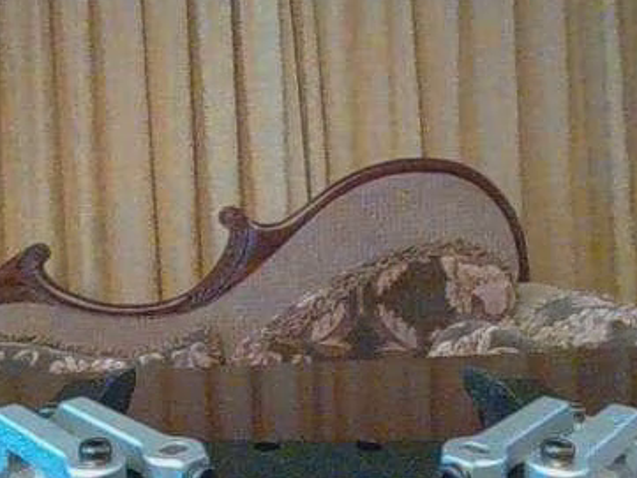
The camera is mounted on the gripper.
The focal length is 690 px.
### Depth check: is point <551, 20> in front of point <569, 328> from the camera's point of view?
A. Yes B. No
B

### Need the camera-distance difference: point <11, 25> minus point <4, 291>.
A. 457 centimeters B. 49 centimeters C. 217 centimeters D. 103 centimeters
B

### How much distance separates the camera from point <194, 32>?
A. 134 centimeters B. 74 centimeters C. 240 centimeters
C

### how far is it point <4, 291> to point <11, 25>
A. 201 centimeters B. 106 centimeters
B

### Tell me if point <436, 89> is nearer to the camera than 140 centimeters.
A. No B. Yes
A

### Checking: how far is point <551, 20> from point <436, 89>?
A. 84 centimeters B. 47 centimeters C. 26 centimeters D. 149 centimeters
B

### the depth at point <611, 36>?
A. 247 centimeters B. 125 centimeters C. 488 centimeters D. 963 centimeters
A

